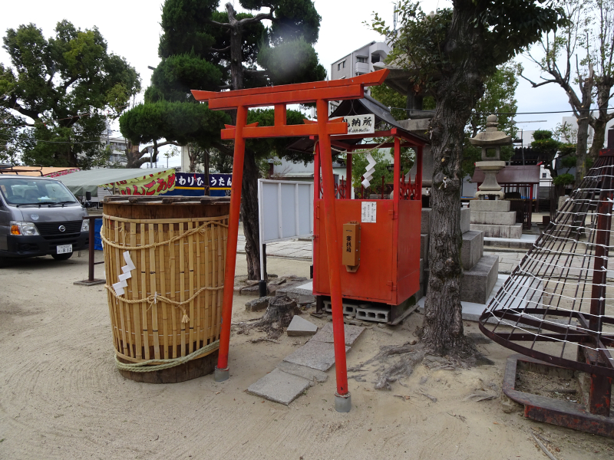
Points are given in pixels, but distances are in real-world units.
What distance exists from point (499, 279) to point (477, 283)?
2.08 meters

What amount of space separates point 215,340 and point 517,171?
16.8 m

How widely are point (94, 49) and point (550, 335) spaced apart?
2353 cm

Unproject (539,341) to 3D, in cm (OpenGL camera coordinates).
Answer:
(245, -118, -416)

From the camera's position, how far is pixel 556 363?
106 inches

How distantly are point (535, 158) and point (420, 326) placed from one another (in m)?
29.6

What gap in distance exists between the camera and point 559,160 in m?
28.3

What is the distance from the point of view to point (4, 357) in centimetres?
405

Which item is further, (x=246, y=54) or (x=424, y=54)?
(x=246, y=54)

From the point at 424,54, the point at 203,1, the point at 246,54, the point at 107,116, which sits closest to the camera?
the point at 424,54

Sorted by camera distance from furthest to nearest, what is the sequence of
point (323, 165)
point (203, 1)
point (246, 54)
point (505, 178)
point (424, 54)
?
point (505, 178)
point (246, 54)
point (203, 1)
point (424, 54)
point (323, 165)

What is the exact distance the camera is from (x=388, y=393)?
3314mm

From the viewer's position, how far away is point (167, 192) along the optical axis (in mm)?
15891

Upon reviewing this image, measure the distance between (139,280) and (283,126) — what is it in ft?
5.62

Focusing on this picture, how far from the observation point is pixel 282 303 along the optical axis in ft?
16.9

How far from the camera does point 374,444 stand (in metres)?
2.64

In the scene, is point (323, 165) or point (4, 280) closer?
point (323, 165)

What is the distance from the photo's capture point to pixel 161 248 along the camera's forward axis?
3197 mm

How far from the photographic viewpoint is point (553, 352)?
418cm

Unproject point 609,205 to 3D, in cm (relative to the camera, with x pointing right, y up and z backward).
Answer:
(218, 17, -285)

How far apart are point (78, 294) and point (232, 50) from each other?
4832 millimetres

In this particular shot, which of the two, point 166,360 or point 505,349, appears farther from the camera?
point 505,349

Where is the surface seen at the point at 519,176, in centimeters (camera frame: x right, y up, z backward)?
(891, 224, -1659)
